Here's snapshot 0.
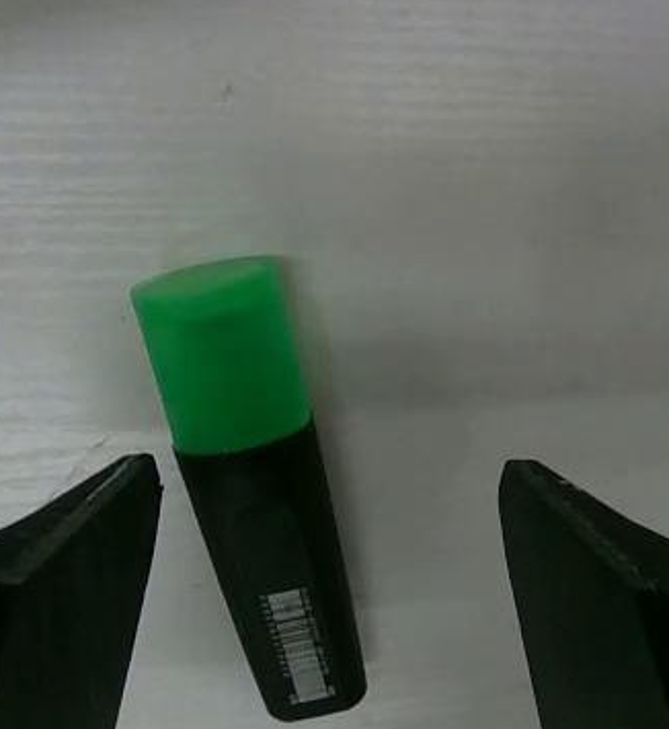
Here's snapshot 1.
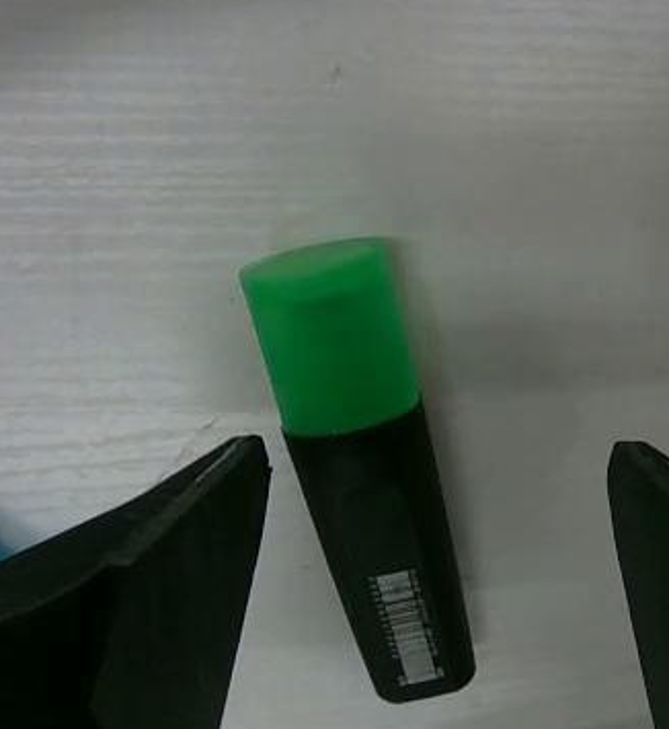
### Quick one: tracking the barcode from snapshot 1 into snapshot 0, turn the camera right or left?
left

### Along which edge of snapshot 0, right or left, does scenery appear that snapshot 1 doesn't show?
right

